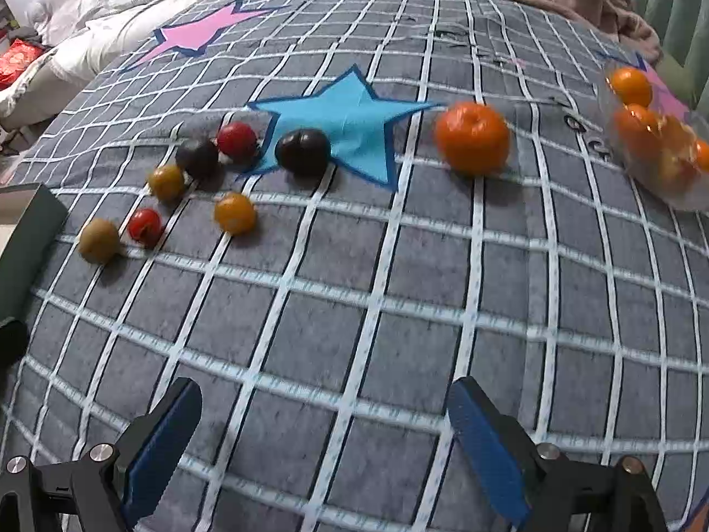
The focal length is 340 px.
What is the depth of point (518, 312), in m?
0.124
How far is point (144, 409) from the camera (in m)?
0.129
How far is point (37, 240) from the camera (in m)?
0.178
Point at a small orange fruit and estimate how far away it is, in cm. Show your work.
Position in the image: (235, 213)
Endpoints: (222, 196), (248, 231)
Size in pixels = √((248 - 222)² + (231 - 196)²) = 44 px
Actual size ≈ 2.1 cm
Distance from the camera = focal length · actual size / size in pixels = 340 · 2.1 / 44 = 16.2 cm
